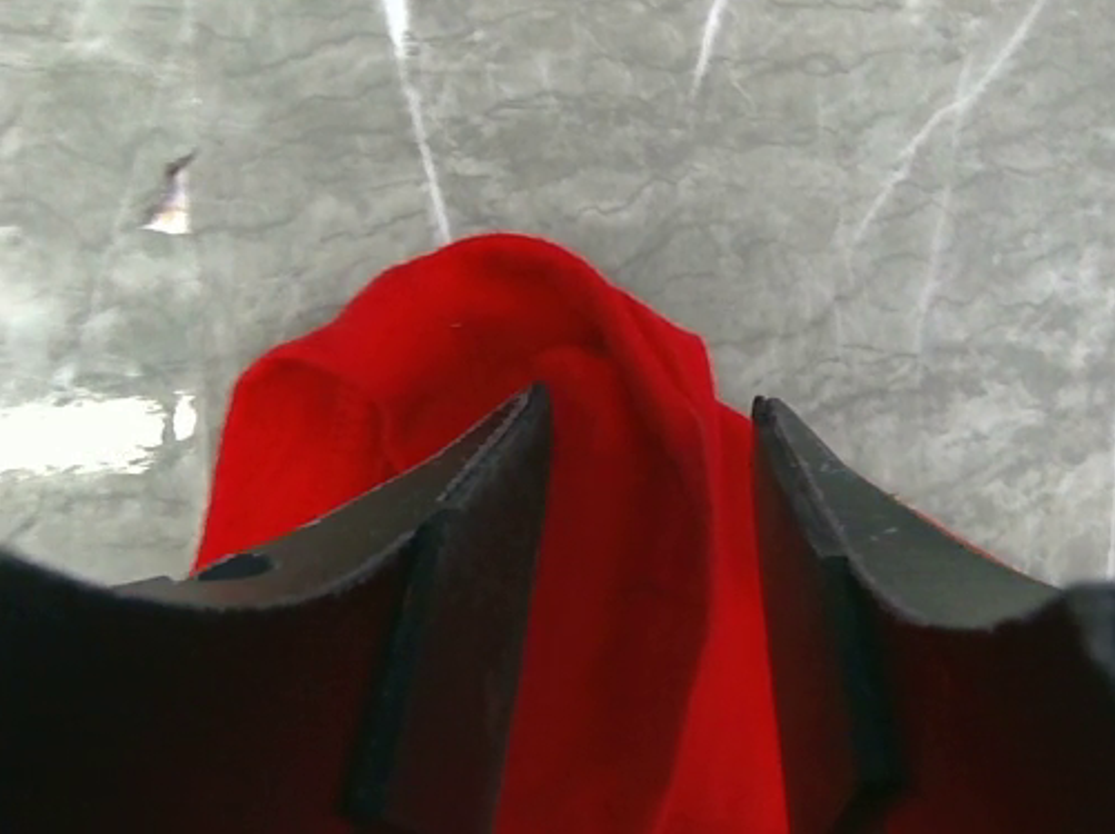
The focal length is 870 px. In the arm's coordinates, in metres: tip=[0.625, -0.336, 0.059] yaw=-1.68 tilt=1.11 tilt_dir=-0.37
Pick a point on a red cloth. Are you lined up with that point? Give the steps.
Red cloth: at (646, 726)
Going straight down, the gripper lands at: (639, 414)
Gap right in the image: about 0.003 m
Gap up in the image: about -0.051 m
Image right, in the arm's axes = (cos(yaw), sin(yaw)) = (cos(-1.68), sin(-1.68)) = (-0.109, -0.994)
Image up, in the arm's axes = (-sin(yaw), cos(yaw)) = (0.994, -0.109)
Move = gap right * image right + gap up * image up = 0.003 * (-0.109, -0.994) + (-0.051) * (0.994, -0.109) = (-0.051, 0.003) m
New position = tip + move = (0.625, -0.336) + (-0.051, 0.003) = (0.574, -0.333) m
Length of the move = sqrt((-0.051)^2 + 0.003^2) = 0.051 m
Lined up (within 0.02 m)? 0.051 >= 0.02, so no
